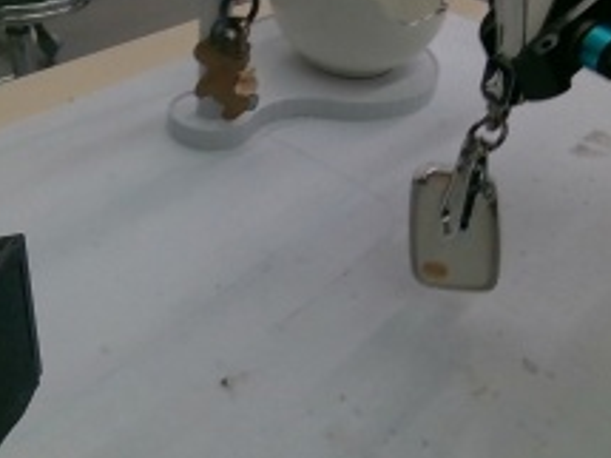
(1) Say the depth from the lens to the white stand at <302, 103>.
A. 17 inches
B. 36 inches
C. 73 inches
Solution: A.
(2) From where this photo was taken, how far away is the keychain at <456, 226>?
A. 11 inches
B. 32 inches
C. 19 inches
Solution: A.
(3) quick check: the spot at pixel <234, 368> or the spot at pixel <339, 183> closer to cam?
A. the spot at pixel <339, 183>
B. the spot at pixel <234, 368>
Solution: B.
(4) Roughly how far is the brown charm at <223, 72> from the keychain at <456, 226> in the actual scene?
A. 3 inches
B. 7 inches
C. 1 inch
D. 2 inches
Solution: B.
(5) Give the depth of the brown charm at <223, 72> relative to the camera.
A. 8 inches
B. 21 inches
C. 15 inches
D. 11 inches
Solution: C.
